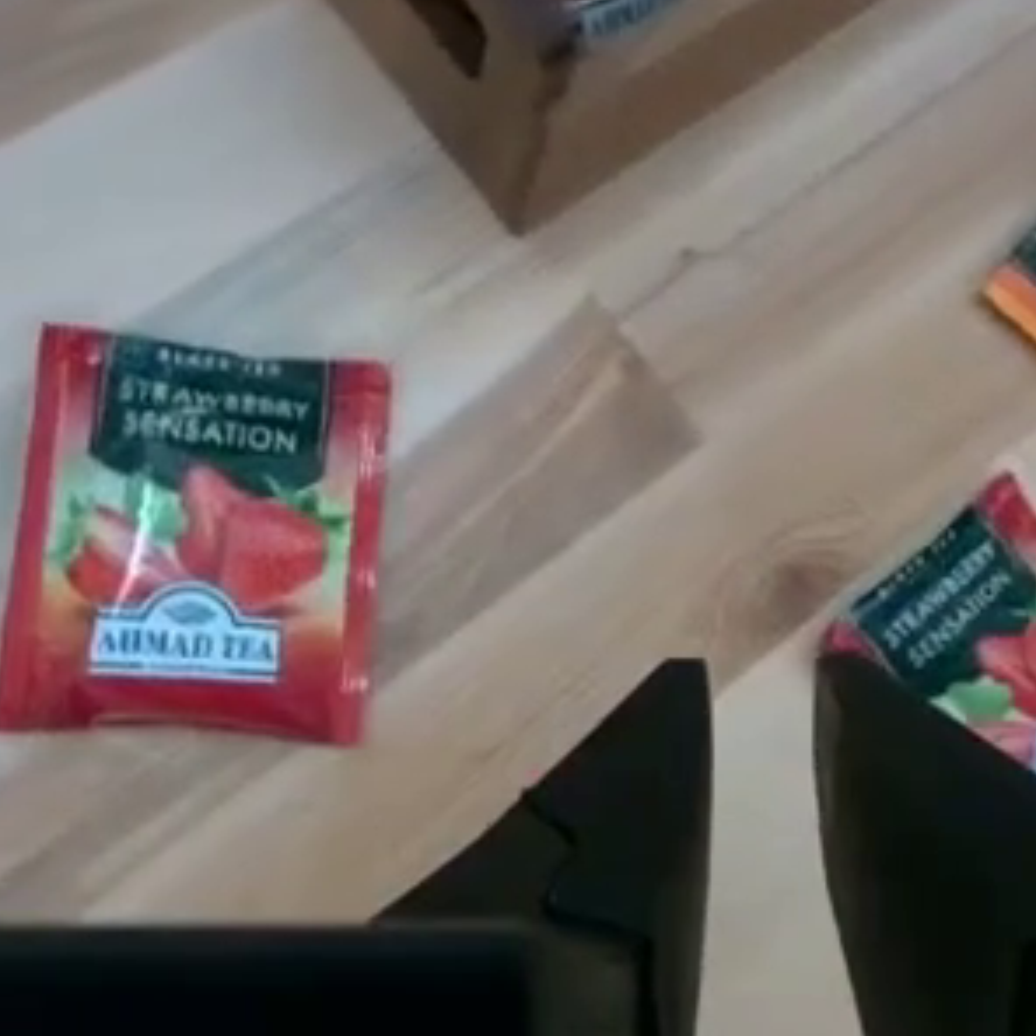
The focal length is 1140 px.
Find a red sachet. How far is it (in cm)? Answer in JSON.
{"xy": [204, 488], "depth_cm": 21.3}
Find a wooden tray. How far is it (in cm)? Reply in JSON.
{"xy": [544, 113], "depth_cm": 19.8}
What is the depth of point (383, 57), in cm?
23.6
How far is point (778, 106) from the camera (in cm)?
26.2
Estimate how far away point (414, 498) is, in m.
0.227
